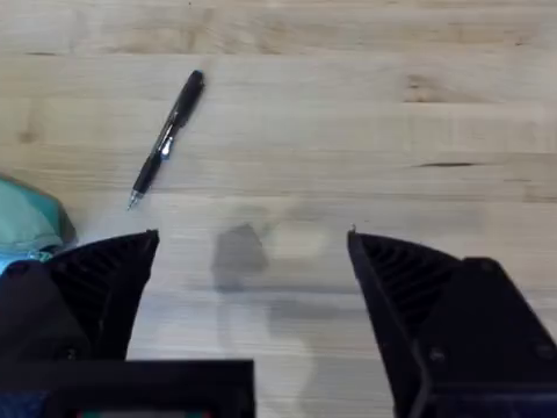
distance camera the pen at (166,136)
Use m.
0.399 m
Depth of pixel (255,296) from the viewer, in m?
0.396 m
How much distance separates the camera from pixel (494,211), in m?
0.402 m
How far is pixel (35,237) from me, looking through this camera, in m?
0.341 m
Report the depth value at pixel (506,138). Use m.
0.405 m
What is the distance between the pen at (166,136) and pixel (506,138), measured point to point, in m?
0.316 m
quick q: pixel (316,226) under 0.3 m from the cam? Write 1 for yes and 0 for no.
0
Tell me how far into the scene pixel (424,217) sits, measured from the camera. Use m.
0.401 m
